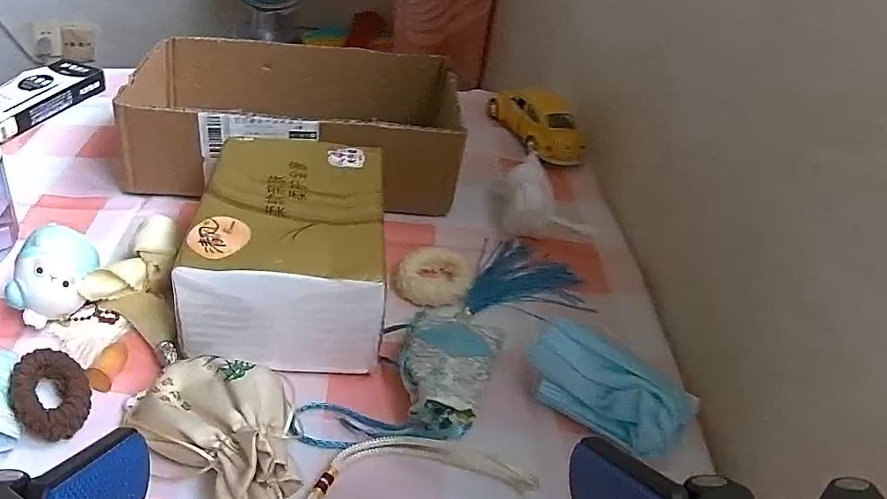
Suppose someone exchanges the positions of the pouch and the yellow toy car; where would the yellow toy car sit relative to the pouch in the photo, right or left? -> Left.
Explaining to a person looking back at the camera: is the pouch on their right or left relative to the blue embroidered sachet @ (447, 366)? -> Right.
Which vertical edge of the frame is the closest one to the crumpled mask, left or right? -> Right.
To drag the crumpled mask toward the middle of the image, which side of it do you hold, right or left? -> Left.
